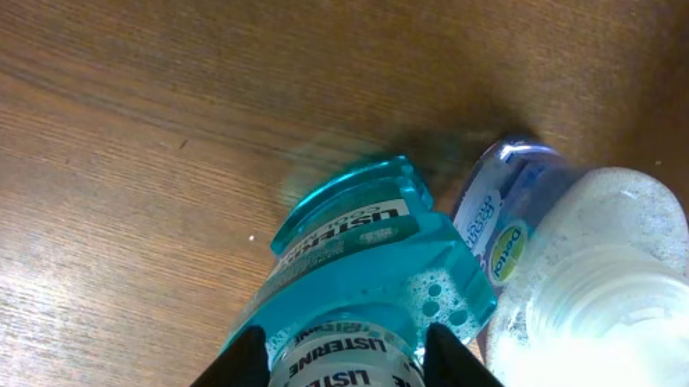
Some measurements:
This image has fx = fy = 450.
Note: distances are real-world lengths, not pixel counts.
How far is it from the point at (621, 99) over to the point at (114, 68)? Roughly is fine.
25 centimetres
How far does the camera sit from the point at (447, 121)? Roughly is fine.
22 centimetres
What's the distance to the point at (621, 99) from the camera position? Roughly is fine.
22 centimetres
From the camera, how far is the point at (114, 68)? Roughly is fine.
22 centimetres
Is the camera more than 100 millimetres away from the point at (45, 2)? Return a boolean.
true
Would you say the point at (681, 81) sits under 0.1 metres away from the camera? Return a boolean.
false
